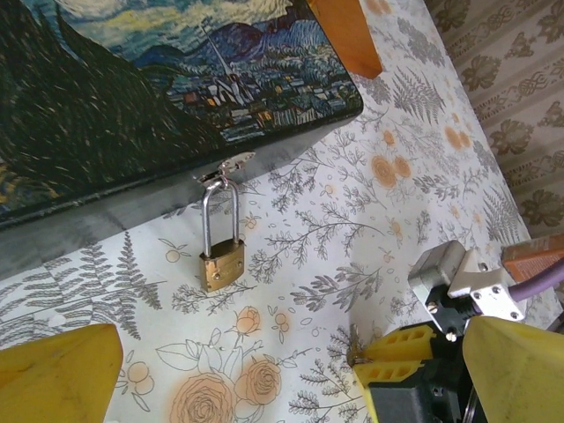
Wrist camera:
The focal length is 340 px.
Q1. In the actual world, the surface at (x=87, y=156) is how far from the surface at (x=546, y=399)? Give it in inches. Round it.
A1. 6 inches

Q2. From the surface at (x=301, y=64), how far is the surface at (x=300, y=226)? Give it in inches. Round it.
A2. 5 inches

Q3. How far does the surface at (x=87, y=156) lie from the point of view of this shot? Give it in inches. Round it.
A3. 5 inches

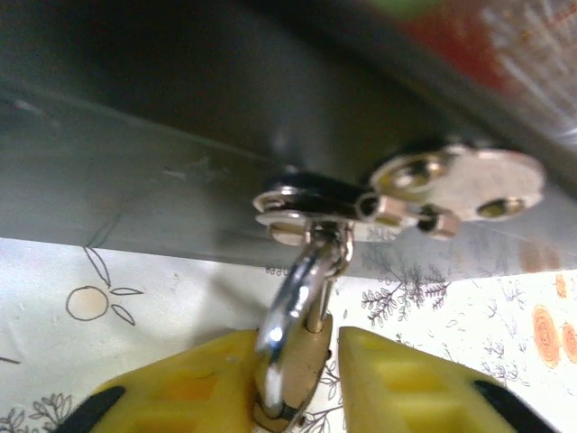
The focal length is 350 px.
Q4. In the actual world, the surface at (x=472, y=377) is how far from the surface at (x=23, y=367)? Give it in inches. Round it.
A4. 4 inches

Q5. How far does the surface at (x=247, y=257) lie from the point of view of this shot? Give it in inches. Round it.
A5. 4 inches

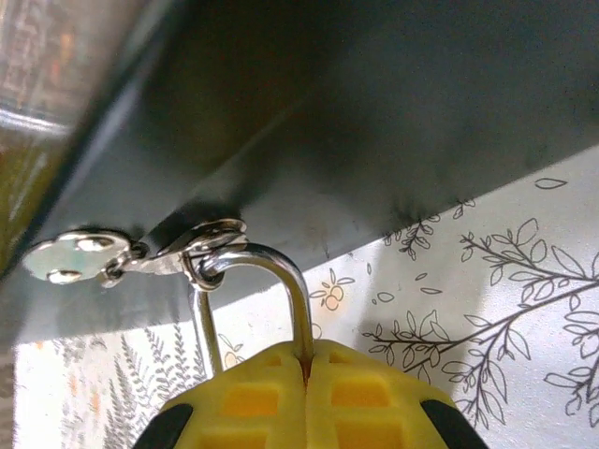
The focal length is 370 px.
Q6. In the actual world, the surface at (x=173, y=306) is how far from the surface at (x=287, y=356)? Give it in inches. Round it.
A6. 3 inches

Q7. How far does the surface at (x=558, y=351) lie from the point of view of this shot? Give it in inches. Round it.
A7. 3 inches

